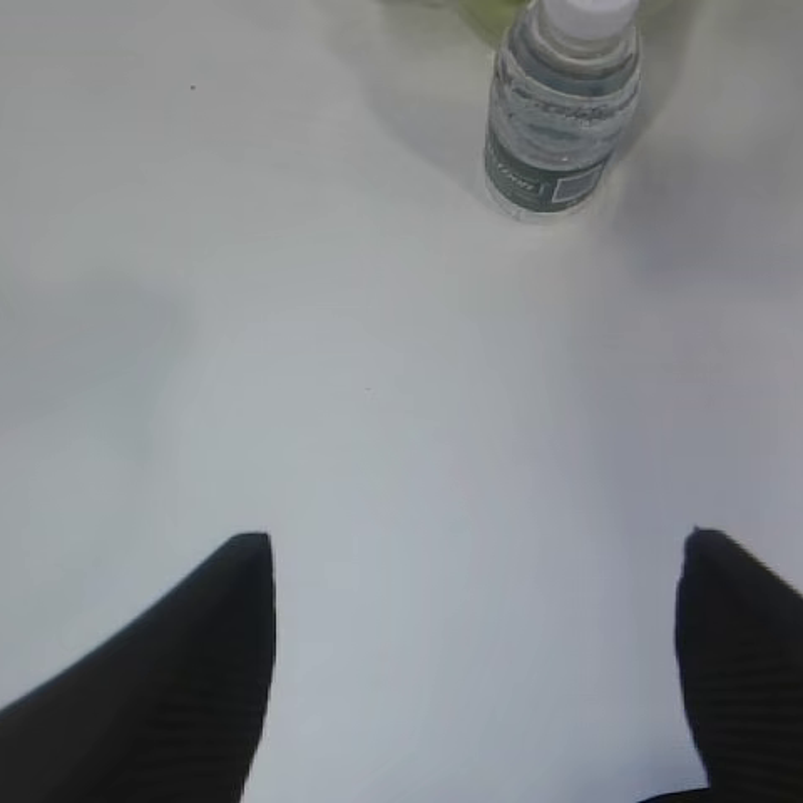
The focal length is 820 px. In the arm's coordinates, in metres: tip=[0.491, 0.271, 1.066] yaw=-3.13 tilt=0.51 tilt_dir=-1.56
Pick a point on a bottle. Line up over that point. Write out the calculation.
Bottle: pixel (567, 62)
Where the gripper would land: (463, 524)
Gap right in the picture: about 0.033 m
Gap up in the picture: about 0.164 m
Picture right, in the arm's axes = (cos(yaw), sin(yaw)) = (cos(-3.13), sin(-3.13)) = (-1.000, -0.012)
Picture up, in the arm's axes = (-sin(yaw), cos(yaw)) = (0.012, -1.000)
Move = gap right * picture right + gap up * picture up = 0.033 * (-1.000, -0.012) + 0.164 * (0.012, -1.000) = (-0.031, -0.164) m
New position = tip + move = (0.491, 0.271) + (-0.031, -0.164) = (0.460, 0.107) m
Length of the move = sqrt((-0.031)^2 + (-0.164)^2) = 0.167 m
Lined up to begin with (within 0.02 m)? 0.167 >= 0.02, so no
